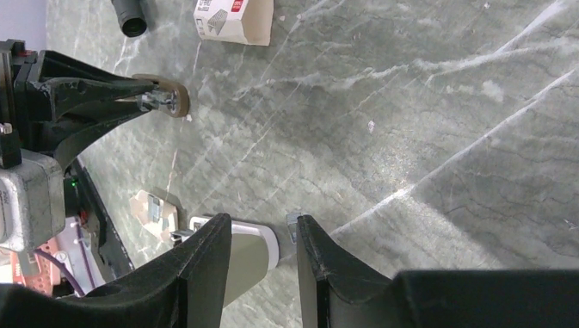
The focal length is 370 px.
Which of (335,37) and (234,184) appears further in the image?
(234,184)

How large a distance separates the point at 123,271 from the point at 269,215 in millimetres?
346

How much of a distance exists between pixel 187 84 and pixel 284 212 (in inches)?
5.60

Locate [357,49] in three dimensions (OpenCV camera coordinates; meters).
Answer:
(0.032, -0.054, 0.180)

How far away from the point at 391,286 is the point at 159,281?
58 mm

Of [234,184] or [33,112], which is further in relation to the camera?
[234,184]

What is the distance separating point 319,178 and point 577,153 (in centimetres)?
11.5

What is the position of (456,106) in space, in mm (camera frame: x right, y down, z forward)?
(65, -23, 149)

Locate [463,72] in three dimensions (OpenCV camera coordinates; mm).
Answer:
(67, -35, 146)

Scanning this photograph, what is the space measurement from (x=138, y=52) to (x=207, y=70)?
0.132 meters

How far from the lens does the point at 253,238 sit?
9.33 inches

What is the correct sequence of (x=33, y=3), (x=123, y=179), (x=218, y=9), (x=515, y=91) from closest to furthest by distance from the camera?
(x=515, y=91)
(x=218, y=9)
(x=123, y=179)
(x=33, y=3)

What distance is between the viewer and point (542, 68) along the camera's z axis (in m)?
0.127

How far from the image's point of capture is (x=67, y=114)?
0.239 m

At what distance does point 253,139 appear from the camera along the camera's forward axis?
0.816 ft

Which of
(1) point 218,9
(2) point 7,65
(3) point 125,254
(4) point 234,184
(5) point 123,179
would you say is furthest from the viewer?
(3) point 125,254

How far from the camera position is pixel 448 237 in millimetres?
158

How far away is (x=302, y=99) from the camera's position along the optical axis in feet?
0.691

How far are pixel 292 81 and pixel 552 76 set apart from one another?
125mm

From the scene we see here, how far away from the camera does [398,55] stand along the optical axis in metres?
0.165

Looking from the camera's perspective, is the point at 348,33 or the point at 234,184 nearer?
the point at 348,33

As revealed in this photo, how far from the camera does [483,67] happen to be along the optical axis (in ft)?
0.460

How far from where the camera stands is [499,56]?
13.6 cm
